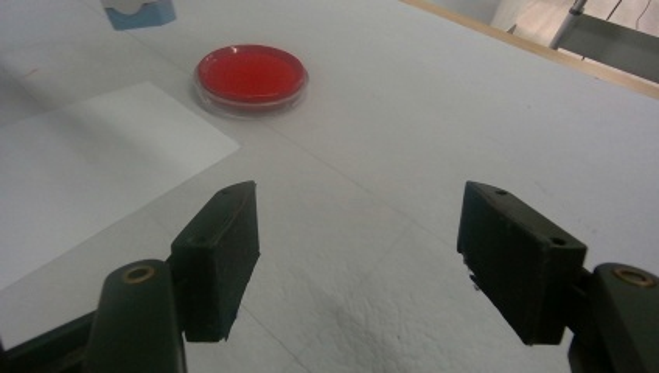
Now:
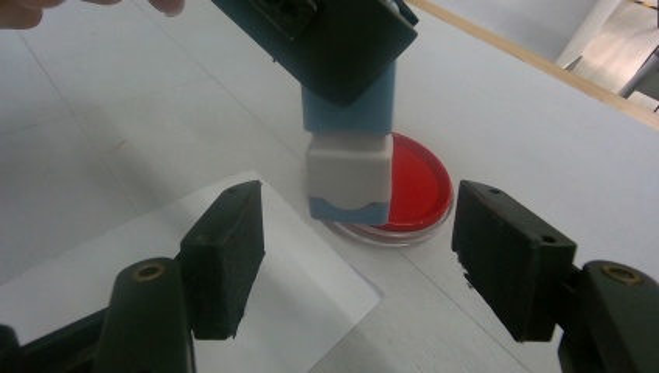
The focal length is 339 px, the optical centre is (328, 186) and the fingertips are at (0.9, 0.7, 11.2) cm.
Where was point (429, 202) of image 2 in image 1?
[287, 83]
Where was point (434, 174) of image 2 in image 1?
[289, 64]
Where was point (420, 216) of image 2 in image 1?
[276, 91]
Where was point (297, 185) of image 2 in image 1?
[184, 88]
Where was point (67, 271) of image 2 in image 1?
out of view
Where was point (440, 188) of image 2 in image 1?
[297, 74]
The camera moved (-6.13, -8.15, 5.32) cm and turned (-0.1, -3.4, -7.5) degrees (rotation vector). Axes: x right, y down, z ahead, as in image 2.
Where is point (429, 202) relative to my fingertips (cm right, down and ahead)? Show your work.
Match in image 1: (287, 83)
Lens distortion: small
Without the rotation = (287, 83) rotated by (0.1, 3.4, 7.5) degrees = (321, 80)
Parallax in y = 80 − 202 = -122 px
Pixels from centre = 80 − 186 = -106 px
Depth = (focal length × move down − pixels from centre × move ahead) / parallax = (339 × (-8.15) − (-106) × 5.32) / (-122) = (-2762.85 − (-563.92)) / (-122) = -2198.93 / (-122) = 18.0 cm
Right of the camera = (x − centre x) × depth / focal length = (429 − 328) × 18.0 / 339 = 5.4 cm
Down from the camera = (y − centre y) × depth / focal length = (202 − 186) × 18.0 / 339 = 0.8 cm
From the fingertips = (right, down, depth) − fingertips = (5.4, 0.8, 18.0) − (0.9, 0.7, 11.2) = (4.5, 0.1, 6.8) cm
Between the fingers? no
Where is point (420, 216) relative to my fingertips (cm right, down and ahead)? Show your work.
Match in image 1: (276, 91)
Lens distortion: small
Without the rotation = (276, 91) rotated by (0.1, 3.4, 7.5) degrees = (309, 86)
Parallax in y = 86 − 216 = -130 px
Pixels from centre = 86 − 186 = -100 px
Depth = (focal length × move down − pixels from centre × move ahead) / parallax = (339 × (-8.15) − (-100) × 5.32) / (-130) = (-2762.85 − (-532)) / (-130) = -2230.85 / (-130) = 17.2 cm
Right of the camera = (x − centre x) × depth / focal length = (420 − 328) × 17.2 / 339 = 4.7 cm
Down from the camera = (y − centre y) × depth / focal length = (216 − 186) × 17.2 / 339 = 1.5 cm
From the fingertips = (right, down, depth) − fingertips = (4.7, 1.5, 17.2) − (0.9, 0.7, 11.2) = (3.8, 0.8, 6.0) cm
Between the fingers? no
